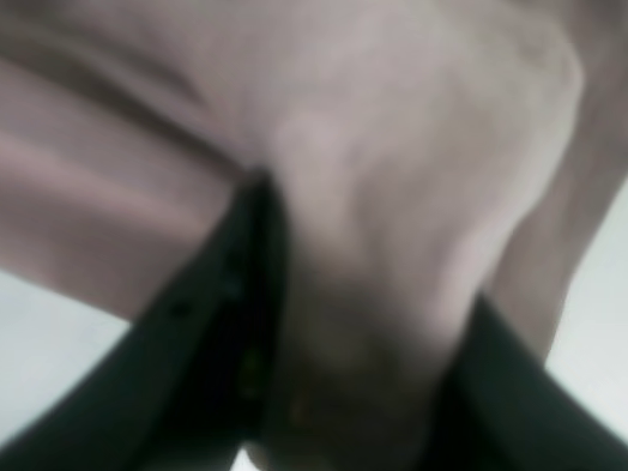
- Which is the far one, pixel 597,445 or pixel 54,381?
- pixel 54,381
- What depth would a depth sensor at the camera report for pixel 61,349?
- roughly 0.238 m
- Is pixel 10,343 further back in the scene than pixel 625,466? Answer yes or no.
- yes
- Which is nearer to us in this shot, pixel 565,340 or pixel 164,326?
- pixel 164,326
